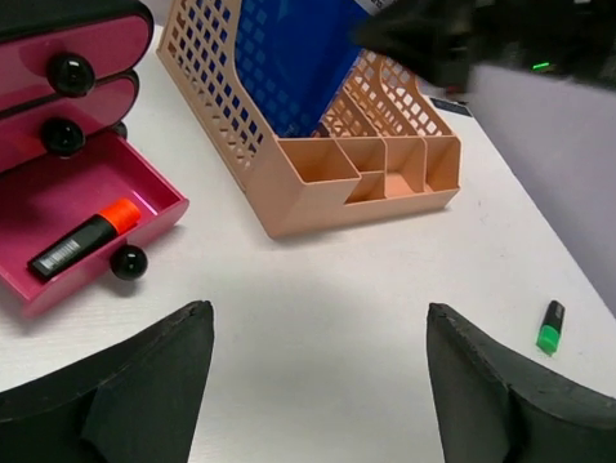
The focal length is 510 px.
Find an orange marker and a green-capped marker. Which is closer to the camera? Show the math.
Orange marker: at (115, 219), depth ≈ 44.0 cm
Green-capped marker: at (553, 321), depth ≈ 69.7 cm
Compare the depths: 44.0 < 69.7
Closer: orange marker
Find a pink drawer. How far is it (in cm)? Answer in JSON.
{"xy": [8, 218], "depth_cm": 41.3}
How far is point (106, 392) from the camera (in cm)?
8.3
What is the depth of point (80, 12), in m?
0.347
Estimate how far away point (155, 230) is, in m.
0.465
